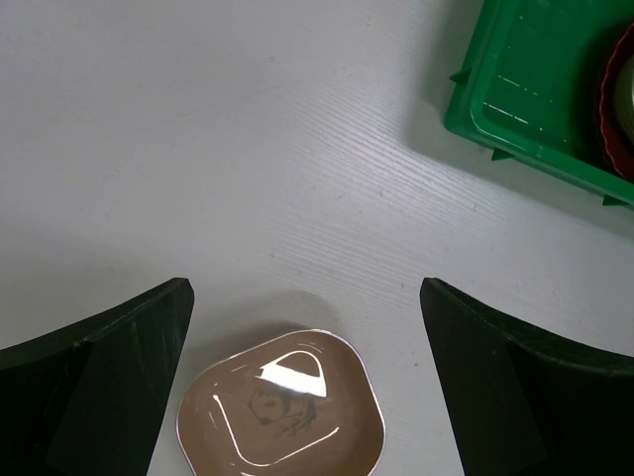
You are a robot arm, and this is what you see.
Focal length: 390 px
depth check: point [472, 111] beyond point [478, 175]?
no
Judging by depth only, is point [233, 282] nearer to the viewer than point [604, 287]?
yes
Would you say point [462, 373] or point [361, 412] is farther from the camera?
point [361, 412]
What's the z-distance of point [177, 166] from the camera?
28.0 centimeters
